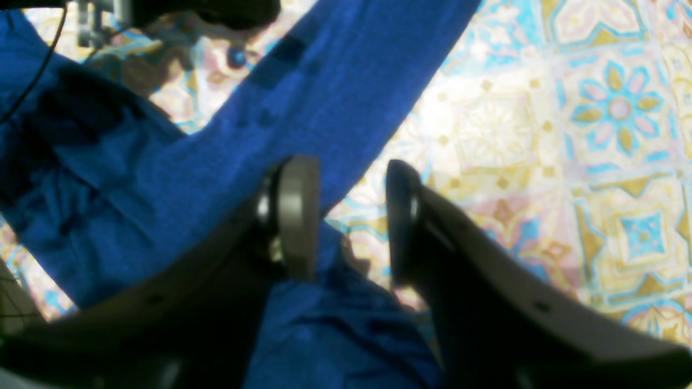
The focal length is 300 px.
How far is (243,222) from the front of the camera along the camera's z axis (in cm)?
8.2

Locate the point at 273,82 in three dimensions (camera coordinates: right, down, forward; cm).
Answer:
(-5.9, -9.1, 23.9)

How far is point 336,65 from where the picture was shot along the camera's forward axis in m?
0.235

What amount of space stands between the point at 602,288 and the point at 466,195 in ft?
0.360

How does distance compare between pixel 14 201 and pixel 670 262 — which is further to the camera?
pixel 14 201

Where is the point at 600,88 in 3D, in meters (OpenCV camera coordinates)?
(0.185, -0.078, 0.213)

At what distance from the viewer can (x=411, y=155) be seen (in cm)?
22.4

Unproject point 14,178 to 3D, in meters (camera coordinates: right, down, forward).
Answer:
(-0.288, -0.015, 0.252)

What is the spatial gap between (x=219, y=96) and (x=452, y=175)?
0.198 metres

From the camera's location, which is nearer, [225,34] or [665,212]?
[665,212]

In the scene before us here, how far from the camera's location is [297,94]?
9.29 inches

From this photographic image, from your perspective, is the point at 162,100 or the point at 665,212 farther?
the point at 162,100

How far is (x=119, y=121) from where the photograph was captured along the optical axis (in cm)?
25.1

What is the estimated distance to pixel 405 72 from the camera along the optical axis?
22.9 centimetres

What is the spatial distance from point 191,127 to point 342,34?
0.145 m

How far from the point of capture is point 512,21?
22.5 centimetres

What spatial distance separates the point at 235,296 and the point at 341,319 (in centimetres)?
15.9

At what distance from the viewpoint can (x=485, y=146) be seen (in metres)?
0.218

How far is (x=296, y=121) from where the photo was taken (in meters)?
0.235

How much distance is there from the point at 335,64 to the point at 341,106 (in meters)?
0.036

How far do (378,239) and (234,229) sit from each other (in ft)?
0.501
